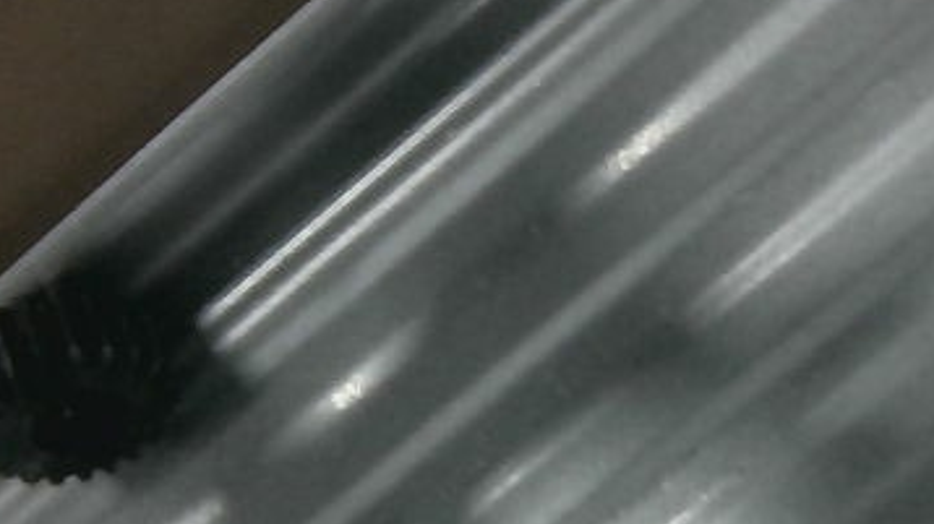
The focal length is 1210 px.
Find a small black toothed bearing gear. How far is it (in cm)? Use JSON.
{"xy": [71, 381], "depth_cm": 13.1}
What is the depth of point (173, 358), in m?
0.146
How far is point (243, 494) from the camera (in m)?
0.149
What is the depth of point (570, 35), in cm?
14.2
